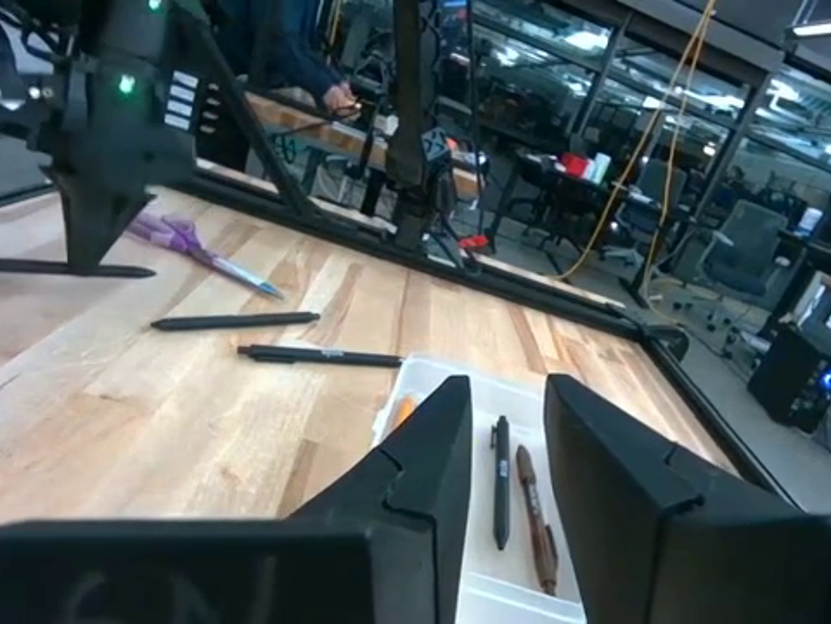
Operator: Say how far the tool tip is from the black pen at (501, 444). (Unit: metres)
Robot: Approximately 0.337 metres.
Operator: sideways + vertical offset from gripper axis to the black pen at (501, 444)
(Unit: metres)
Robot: Right 0.015 metres / down 0.195 metres.
